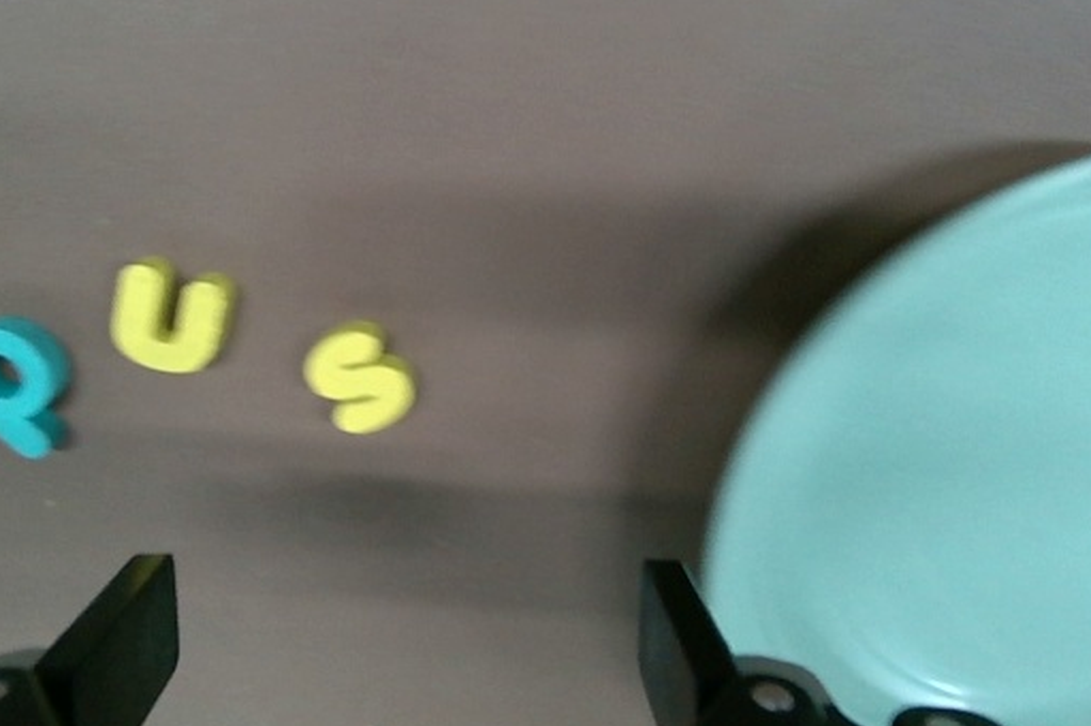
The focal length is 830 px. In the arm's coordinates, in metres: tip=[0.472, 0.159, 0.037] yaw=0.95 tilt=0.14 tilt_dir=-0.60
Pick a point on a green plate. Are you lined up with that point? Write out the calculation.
Green plate: at (957, 494)
Spot straight below the gripper: (425, 474)
Offset right in the image ~ 0.132 m
Offset up in the image ~ -0.005 m
Image right, in the arm's axes = (cos(yaw), sin(yaw)) = (cos(0.95), sin(0.95)) = (0.582, 0.813)
Image up, in the arm's axes = (-sin(yaw), cos(yaw)) = (-0.813, 0.582)
Move = offset right * image right + offset up * image up = 0.132 * (0.582, 0.813) + (-0.005) * (-0.813, 0.582) = (0.081, 0.104) m
New position = tip + move = (0.472, 0.159) + (0.081, 0.104) = (0.553, 0.263) m
Distance to move = sqrt(0.081**2 + 0.104**2) = 0.132 m
Lined up (within 0.02 m)? 0.132 >= 0.02, so no
